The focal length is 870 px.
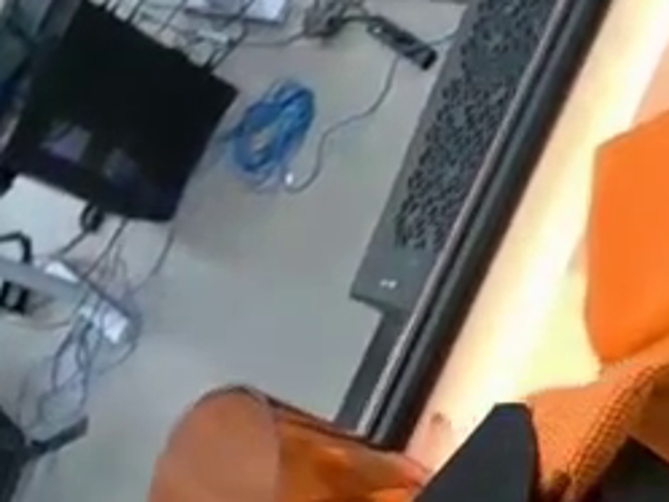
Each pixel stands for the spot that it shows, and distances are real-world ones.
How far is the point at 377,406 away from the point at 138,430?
1959 mm

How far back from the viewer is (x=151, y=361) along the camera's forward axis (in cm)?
243.9

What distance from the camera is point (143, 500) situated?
222.3 centimetres

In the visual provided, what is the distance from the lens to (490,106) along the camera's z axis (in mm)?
890

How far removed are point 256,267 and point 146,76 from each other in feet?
2.231

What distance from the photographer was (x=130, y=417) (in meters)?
2.417

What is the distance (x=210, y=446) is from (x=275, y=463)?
4.0cm

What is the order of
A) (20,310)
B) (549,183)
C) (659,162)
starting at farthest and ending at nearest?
(20,310), (549,183), (659,162)

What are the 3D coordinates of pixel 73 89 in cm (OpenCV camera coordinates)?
(-67.3, -42.1, 242.9)

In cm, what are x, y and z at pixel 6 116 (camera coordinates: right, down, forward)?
(-84.8, -35.0, 244.5)

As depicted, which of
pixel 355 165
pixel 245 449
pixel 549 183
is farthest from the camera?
pixel 355 165

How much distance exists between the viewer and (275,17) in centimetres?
256.8

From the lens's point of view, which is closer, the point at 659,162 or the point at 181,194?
the point at 659,162

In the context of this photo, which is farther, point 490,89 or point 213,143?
point 213,143

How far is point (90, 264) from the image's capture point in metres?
2.946

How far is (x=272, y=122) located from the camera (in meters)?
2.406

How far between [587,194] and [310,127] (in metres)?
1.813

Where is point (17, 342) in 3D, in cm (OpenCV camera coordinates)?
(-106.7, 31.7, 313.8)

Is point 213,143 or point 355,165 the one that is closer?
point 355,165

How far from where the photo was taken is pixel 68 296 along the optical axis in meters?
2.871

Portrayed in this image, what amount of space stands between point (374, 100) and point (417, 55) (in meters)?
0.152

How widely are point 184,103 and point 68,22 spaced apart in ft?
1.192

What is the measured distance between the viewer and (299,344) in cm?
196.4
